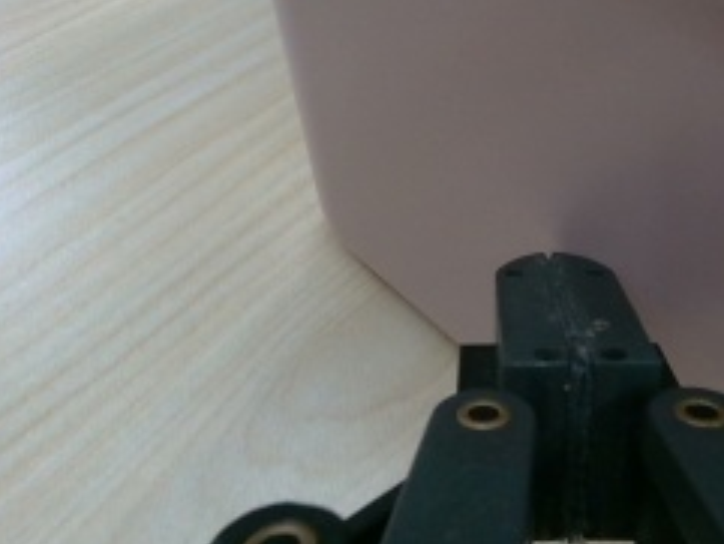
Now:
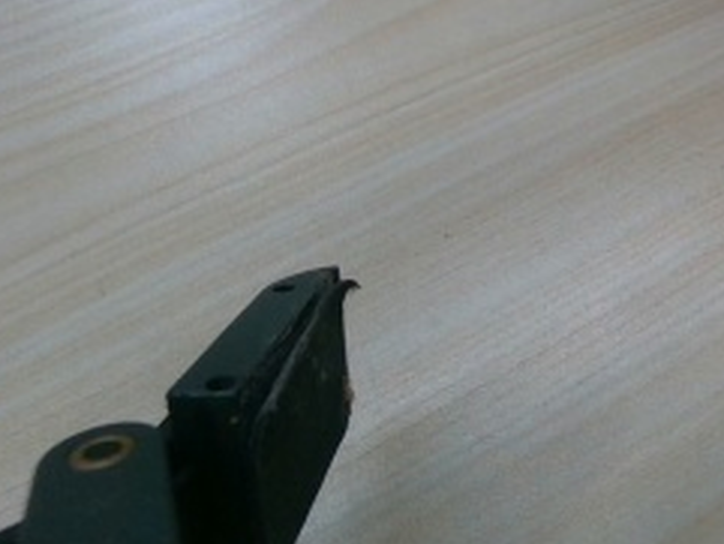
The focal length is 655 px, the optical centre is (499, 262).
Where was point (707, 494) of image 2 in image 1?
out of view
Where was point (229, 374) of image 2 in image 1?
on the gripper
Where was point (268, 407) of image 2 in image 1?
on the gripper
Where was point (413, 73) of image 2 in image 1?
out of view
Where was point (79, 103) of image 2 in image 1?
out of view
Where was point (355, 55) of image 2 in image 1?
out of view
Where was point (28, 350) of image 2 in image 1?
out of view
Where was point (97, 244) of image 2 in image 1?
out of view
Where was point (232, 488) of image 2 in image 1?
on the gripper
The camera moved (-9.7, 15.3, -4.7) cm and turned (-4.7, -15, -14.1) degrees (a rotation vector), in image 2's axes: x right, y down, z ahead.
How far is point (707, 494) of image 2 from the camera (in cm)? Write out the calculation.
In image 1: out of view, so can't triangulate
Estimated depth ≈ 12.1 cm
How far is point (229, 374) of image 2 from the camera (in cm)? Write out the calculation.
In image 1: it moves with the camera, so can't triangulate
Estimated depth ≈ 6.9 cm
